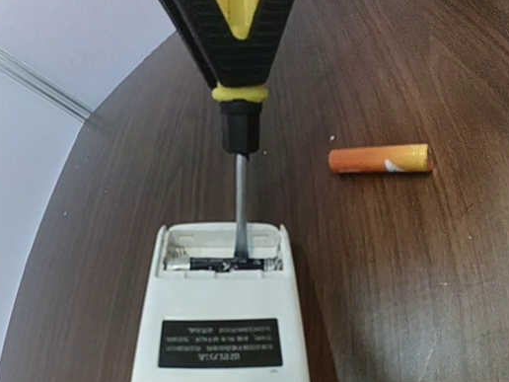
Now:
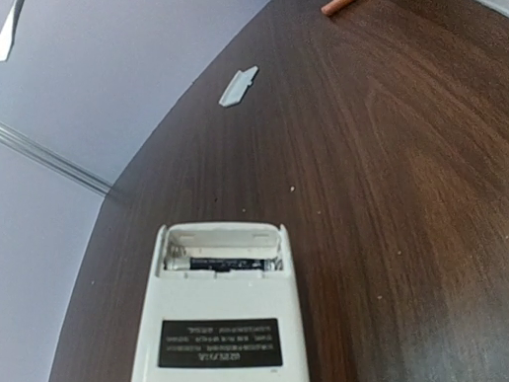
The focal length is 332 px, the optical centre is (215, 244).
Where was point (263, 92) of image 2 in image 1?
[291, 28]
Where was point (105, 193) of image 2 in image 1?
[84, 119]
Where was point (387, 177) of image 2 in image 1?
[455, 148]
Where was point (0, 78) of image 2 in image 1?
out of view
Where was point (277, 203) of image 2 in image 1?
[312, 151]
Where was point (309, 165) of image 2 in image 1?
[354, 114]
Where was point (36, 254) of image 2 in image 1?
[6, 178]
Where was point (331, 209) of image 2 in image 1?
[385, 170]
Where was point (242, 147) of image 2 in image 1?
hidden
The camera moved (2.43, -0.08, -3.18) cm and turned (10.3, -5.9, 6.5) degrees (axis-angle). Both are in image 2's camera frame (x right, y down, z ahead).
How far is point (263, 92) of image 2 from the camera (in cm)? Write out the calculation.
Match in image 1: (291, 28)
Lens distortion: too large to triangulate
Estimated depth ≈ 27.7 cm
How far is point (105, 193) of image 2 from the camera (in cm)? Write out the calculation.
Match in image 1: (84, 119)
Lens distortion: too large to triangulate
Estimated depth ≈ 82.1 cm
